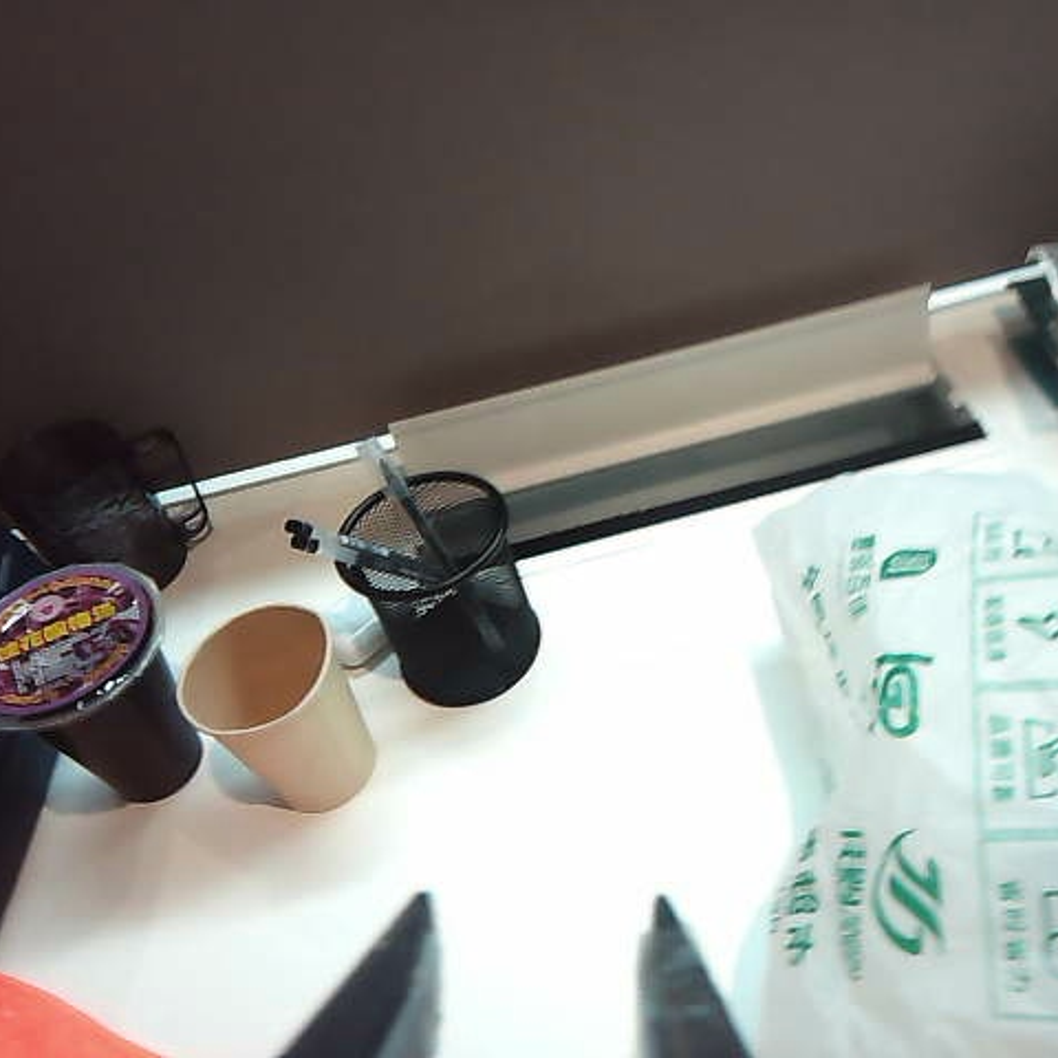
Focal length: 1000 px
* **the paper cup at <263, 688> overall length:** 10.6 cm
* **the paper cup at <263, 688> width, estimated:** 6.2 cm
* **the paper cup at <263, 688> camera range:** 51.8 cm
